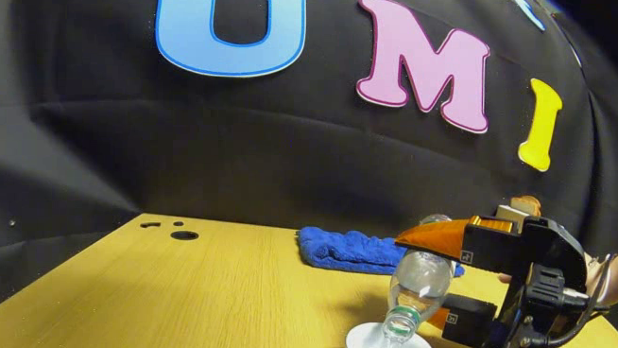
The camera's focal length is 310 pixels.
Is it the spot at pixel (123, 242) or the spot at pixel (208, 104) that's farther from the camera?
the spot at pixel (208, 104)
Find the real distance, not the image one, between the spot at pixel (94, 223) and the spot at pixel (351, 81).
approximately 69.4 cm
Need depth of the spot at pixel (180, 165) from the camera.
approximately 62.2 cm
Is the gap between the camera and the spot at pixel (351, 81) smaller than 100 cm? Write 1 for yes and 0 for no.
1
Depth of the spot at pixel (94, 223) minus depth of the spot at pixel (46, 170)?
approximately 7.9 cm
